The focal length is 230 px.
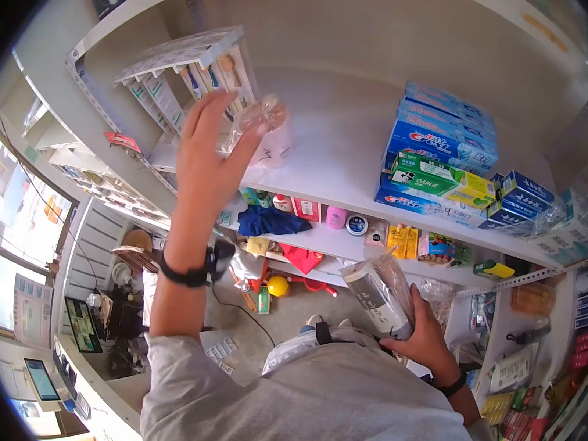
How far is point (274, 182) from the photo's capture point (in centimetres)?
43.0

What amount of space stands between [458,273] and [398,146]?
2.738 ft

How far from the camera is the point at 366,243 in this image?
2.376 ft

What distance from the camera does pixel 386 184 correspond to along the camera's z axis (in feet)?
1.107

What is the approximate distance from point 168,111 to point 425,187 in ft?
1.699

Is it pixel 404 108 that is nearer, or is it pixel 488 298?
pixel 404 108

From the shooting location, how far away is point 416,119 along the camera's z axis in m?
0.294

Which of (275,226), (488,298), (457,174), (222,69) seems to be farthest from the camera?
(488,298)

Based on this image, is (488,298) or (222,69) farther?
(488,298)

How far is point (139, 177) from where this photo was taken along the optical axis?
4.293 feet

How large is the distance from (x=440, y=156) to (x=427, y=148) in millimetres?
33

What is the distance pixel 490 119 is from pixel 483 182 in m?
0.164

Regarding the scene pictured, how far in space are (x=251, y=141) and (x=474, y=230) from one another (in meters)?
0.416

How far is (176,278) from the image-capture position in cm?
27.0

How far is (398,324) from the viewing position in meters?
0.356

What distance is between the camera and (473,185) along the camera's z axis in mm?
271

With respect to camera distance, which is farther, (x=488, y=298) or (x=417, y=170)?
(x=488, y=298)

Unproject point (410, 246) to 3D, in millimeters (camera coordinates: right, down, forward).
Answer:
(395, 86, 696)

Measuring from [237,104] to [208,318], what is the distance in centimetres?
188.2

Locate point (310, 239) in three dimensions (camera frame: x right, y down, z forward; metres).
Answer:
(0.056, 0.063, 0.747)

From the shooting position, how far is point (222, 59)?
301 mm

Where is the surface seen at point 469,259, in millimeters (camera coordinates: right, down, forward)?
(629, 136, 627)

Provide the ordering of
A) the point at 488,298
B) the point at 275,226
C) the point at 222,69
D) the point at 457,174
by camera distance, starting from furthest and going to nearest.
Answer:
the point at 488,298 > the point at 275,226 > the point at 222,69 > the point at 457,174
